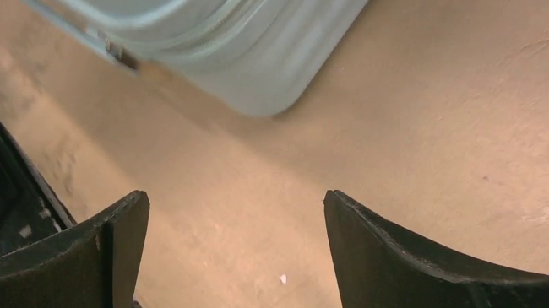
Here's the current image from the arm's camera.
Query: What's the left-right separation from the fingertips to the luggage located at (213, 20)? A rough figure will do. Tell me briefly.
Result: From here, 1 centimetre left.
